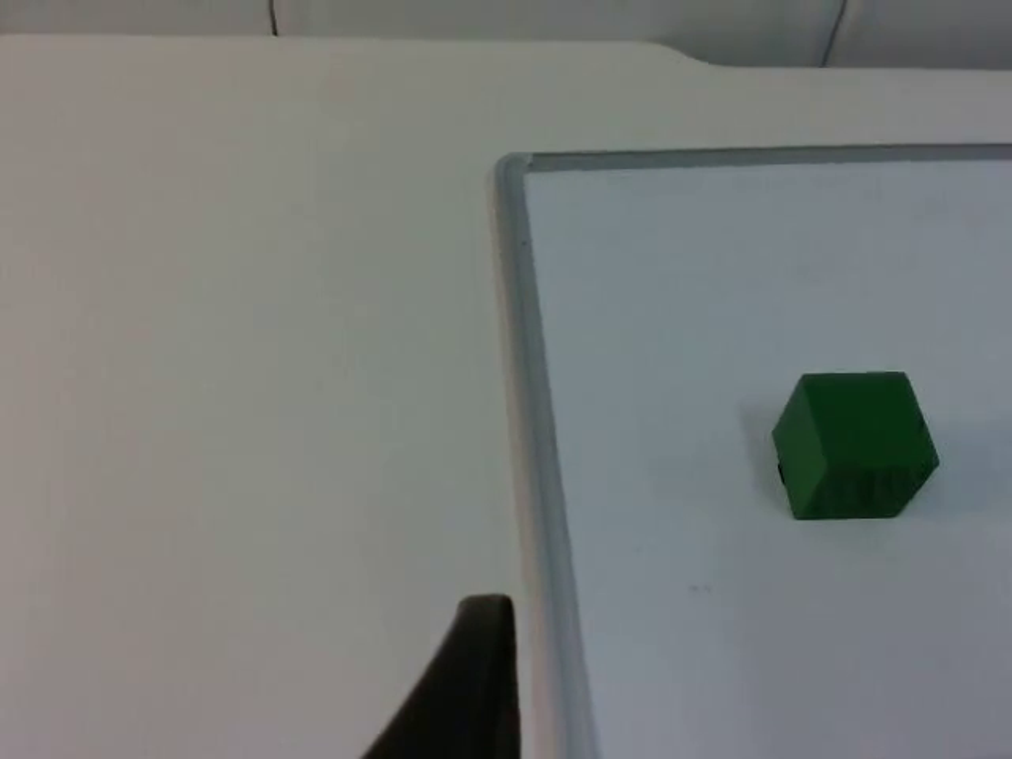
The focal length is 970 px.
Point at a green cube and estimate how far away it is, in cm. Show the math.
Position in the image: (851, 438)
Opposite edges: (777, 447), (932, 443)
Span in the image = sqrt((932 - 777)**2 + (447 - 443)**2) = 155 px
True span ~ 6.8 cm
Depth = focal length * true span / span in the image = 970 * 6.8 / 155 = 42.6 cm
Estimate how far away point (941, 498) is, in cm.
45.8
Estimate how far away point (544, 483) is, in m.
0.450
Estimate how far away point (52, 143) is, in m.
0.567
